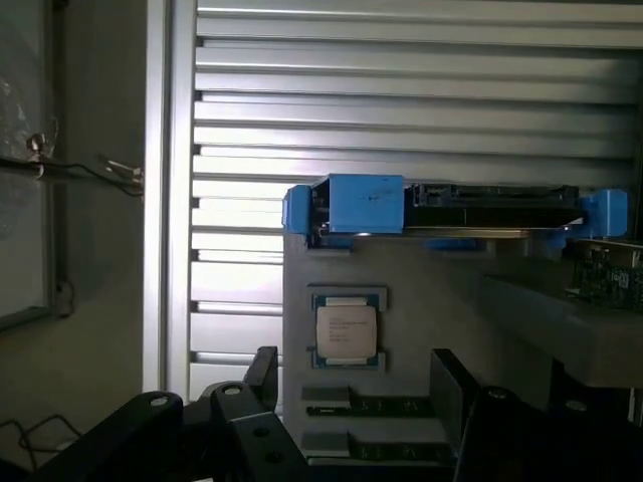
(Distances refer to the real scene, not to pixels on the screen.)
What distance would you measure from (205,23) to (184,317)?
0.221 meters

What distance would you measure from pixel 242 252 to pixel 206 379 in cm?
10.2

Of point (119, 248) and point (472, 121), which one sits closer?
point (472, 121)

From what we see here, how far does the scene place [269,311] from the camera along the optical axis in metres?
0.301

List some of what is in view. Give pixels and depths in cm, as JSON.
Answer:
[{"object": "cpu", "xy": [346, 328], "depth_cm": 27.9}]

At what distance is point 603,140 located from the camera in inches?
11.37

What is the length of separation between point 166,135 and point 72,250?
1028mm

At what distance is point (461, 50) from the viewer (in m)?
0.288

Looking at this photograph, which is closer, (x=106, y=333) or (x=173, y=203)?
(x=173, y=203)

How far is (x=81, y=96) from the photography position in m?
1.088

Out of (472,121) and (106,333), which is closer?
(472,121)

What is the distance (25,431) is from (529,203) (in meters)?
1.515

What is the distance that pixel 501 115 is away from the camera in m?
0.290

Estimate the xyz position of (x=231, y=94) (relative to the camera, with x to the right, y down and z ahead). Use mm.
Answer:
(-67, -113, 295)

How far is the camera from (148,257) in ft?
0.980

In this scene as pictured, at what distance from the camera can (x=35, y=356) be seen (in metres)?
1.152

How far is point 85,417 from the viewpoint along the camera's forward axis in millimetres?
1158

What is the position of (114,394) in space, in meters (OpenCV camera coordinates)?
(-0.606, 0.436, 1.149)
